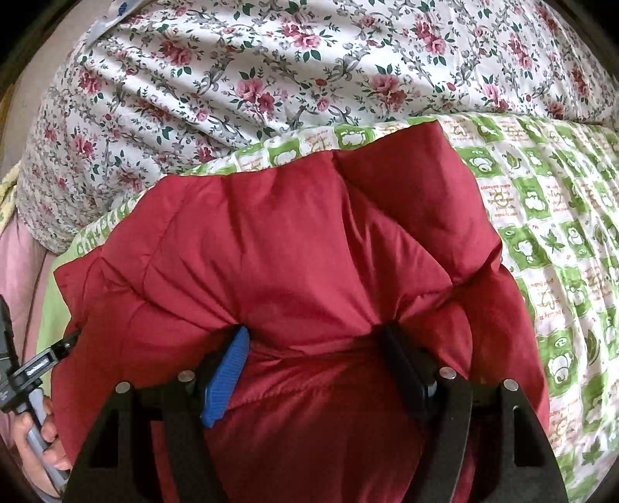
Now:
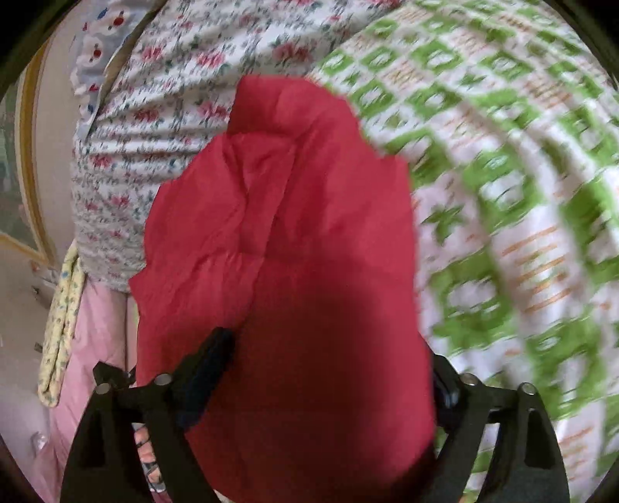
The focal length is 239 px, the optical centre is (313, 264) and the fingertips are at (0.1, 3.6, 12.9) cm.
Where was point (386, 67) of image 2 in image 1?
[488, 178]
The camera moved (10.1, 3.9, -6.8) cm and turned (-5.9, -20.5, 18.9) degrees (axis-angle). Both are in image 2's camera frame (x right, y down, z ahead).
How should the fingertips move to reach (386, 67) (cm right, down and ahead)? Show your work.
In image 1: (488, 178)
Lens distortion: too large to triangulate
Estimated depth ≈ 16.3 cm
Right of the camera ≈ 7.0 cm
Down from the camera ≈ -19.0 cm
From the fingertips = (right, down, depth) - fingertips = (7.0, -19.0, 16.3) - (0.1, 3.6, 12.9) = (6.9, -22.6, 3.4) cm
Is that point where the fingertips would close? no
